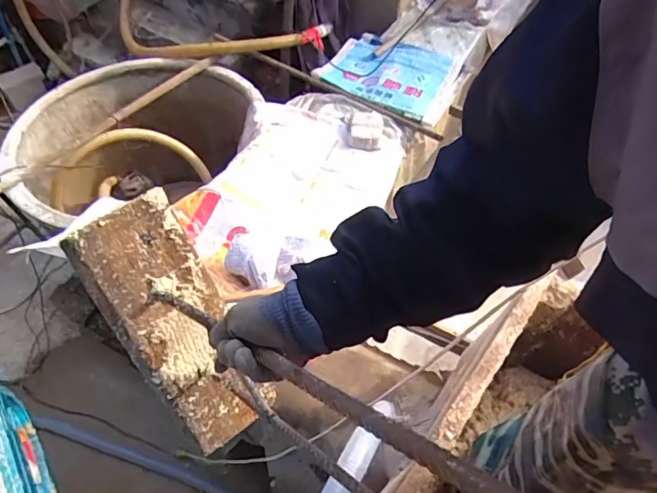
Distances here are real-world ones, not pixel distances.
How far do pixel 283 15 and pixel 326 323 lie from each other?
2.423m

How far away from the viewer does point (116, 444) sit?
2135 millimetres

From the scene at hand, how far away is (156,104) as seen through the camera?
2.224 metres

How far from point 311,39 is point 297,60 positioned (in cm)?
11.7

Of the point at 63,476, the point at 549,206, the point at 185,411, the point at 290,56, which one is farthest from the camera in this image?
the point at 290,56

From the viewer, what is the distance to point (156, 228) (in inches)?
32.56

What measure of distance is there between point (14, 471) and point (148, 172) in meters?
1.583

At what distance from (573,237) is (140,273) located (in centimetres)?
66.7

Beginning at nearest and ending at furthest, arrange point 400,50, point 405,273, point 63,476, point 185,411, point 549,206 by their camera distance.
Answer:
1. point 549,206
2. point 405,273
3. point 185,411
4. point 63,476
5. point 400,50

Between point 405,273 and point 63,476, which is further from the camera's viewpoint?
point 63,476

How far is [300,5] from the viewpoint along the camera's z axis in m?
2.391

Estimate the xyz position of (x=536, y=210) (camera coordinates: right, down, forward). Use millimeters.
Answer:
(149, -26, 354)

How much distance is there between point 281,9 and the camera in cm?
248.8

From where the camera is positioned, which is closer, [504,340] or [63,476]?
[504,340]

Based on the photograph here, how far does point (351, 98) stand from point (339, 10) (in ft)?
1.704

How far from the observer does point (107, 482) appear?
1.981 m

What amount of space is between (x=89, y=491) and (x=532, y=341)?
1.760 m

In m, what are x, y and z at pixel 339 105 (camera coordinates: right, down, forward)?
(0.050, -0.620, 2.177)

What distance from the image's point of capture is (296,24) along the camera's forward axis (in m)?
2.521

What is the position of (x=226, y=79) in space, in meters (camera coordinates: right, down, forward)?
(-0.496, -0.809, 2.405)

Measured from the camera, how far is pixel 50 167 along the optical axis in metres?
2.173

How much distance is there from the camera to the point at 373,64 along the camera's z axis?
7.553 feet

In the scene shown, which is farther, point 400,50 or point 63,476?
point 400,50
